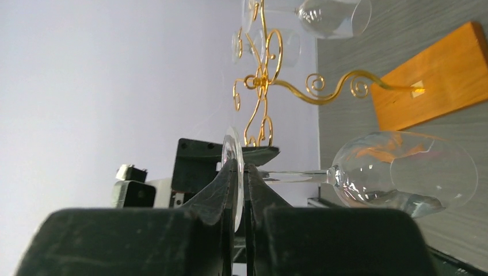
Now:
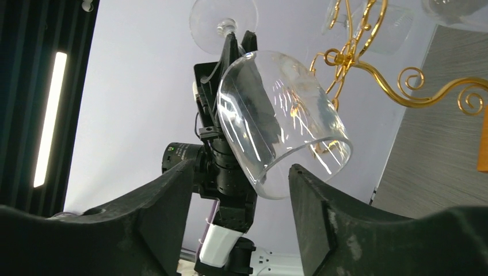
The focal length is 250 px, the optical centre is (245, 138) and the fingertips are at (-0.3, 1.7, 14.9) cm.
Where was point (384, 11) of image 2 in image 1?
[281, 43]
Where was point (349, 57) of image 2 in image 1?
[264, 79]
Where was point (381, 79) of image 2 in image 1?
[294, 89]
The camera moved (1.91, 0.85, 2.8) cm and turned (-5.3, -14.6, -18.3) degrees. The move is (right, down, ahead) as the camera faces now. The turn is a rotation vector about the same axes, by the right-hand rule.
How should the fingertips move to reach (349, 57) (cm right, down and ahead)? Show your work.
Same point in image 1: (264, 79)
Lens distortion: small
Corrected for the turn = (264, 79) rotated by (5.3, 14.6, 18.3) degrees = (355, 70)
Shift in y = 70 - 57 = 13 px
Pixels from centre = 70 - 138 = -68 px
Depth = (focal length * move down - pixels from centre * move ahead) / shift = (250 * 0.85 - (-68) * 2.8) / 13 = (212.5 - (-190.4)) / 13 = 402.9 / 13 = 31.0 cm
Right of the camera = (x - centre x) * depth / focal length = (349 - 245) * 31.0 / 250 = 12.9 cm
Down from the camera = (y - centre y) * depth / focal length = (57 - 138) * 31.0 / 250 = -10.0 cm
Offset = (right, down, depth) - fingertips = (12.9, -10.0, 31.0) - (-0.3, 1.7, 14.9) = (13.2, -11.7, 16.1) cm
Between the fingers? no
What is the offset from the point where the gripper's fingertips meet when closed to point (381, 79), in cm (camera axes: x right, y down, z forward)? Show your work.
Same point in image 1: (294, 89)
Lens distortion: small
Corrected for the turn = (294, 89) rotated by (5.3, 14.6, 18.3) degrees = (385, 90)
Shift in y = 90 - 79 = 11 px
Pixels from centre = 90 - 138 = -48 px
Depth = (focal length * move down - pixels from centre * move ahead) / shift = (250 * 0.85 - (-48) * 2.8) / 11 = (212.5 - (-134.4)) / 11 = 346.9 / 11 = 31.5 cm
Right of the camera ~ 17.4 cm
Down from the camera ~ -7.6 cm
Offset = (right, down, depth) - fingertips = (17.4, -7.6, 31.5) - (-0.3, 1.7, 14.9) = (17.7, -9.3, 16.6) cm
Between the fingers? no
